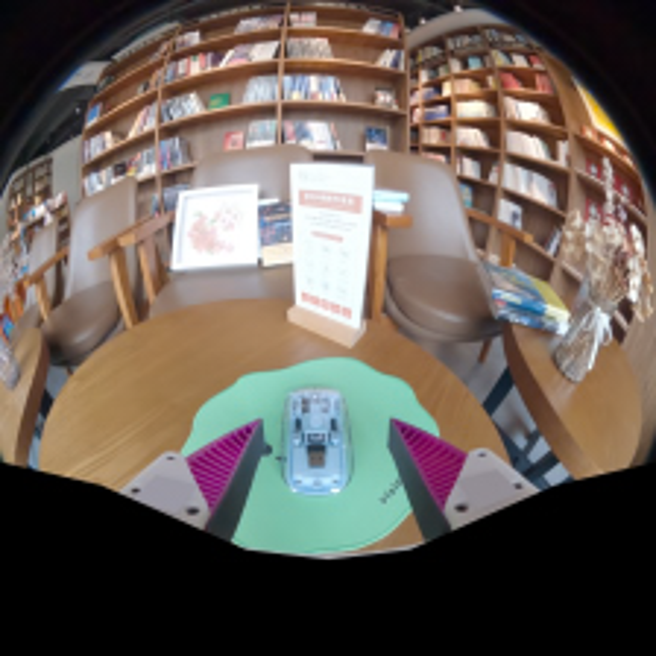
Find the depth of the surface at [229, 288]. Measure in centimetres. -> Roughly 64.1 centimetres from the viewpoint.
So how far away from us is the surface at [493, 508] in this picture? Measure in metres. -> I'd say 0.055 metres.
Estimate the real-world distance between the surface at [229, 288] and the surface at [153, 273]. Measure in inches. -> Somewhere around 11.2 inches.
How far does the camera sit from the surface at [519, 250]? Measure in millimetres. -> About 1824 millimetres from the camera.
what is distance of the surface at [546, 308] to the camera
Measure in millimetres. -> Somewhere near 366 millimetres.
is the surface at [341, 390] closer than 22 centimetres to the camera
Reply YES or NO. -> NO.
